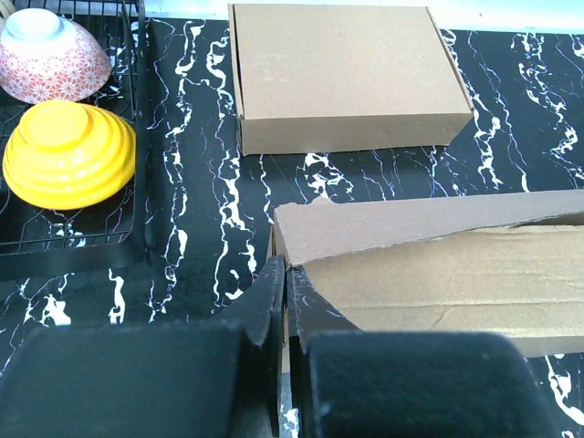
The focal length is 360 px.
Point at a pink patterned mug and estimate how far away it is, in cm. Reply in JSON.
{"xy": [51, 59], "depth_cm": 36.2}
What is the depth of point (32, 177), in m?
0.314
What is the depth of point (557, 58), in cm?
54.3
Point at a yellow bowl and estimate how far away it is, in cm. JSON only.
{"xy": [69, 152], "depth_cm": 31.4}
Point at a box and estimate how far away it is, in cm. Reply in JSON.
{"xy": [333, 78], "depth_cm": 39.1}
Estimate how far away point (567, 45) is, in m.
0.559
